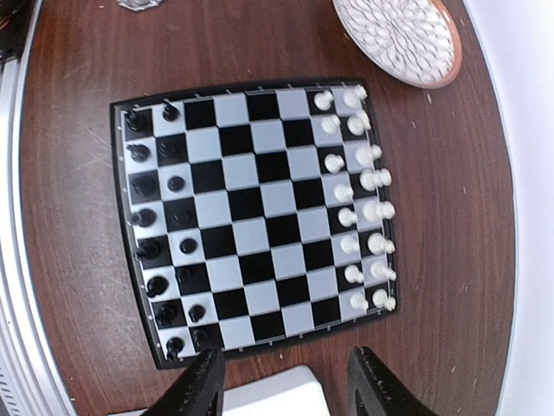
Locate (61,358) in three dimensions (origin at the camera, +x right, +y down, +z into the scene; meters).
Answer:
(-0.256, 0.178, 0.244)

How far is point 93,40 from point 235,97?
0.642 ft

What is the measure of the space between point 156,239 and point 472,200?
413 millimetres

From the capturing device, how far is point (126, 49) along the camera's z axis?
0.270m

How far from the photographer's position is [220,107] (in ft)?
0.909

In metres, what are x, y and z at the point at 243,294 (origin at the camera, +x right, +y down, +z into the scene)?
(-0.037, 0.086, 0.278)

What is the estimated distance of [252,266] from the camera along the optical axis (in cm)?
28.0

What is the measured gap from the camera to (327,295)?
0.976 ft

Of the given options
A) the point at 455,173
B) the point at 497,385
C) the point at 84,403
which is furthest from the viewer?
the point at 497,385

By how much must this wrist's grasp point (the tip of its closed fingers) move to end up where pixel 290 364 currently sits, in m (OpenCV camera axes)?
(0.009, 0.127, 0.212)

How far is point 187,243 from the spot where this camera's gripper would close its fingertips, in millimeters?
196

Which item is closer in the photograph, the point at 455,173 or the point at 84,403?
the point at 84,403

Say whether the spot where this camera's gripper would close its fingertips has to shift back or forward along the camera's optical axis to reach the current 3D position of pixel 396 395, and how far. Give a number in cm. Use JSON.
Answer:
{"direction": "back", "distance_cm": 3.2}

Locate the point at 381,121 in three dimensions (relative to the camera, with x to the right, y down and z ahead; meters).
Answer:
(0.122, -0.102, 0.335)

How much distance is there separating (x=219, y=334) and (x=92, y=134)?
0.247m

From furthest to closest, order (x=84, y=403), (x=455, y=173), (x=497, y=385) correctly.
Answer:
1. (x=497, y=385)
2. (x=455, y=173)
3. (x=84, y=403)

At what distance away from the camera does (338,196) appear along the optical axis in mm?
299

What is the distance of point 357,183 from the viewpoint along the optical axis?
307 millimetres

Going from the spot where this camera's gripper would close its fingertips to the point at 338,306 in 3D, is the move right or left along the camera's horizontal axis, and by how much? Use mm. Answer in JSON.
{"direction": "right", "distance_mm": 59}

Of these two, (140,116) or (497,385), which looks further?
(497,385)

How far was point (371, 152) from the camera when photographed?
11.12 inches

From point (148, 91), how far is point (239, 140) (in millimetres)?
117

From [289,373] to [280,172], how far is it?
22.2 centimetres

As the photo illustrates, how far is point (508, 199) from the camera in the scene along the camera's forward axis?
391 millimetres

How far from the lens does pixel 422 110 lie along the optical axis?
351 millimetres

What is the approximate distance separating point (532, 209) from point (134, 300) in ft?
1.971
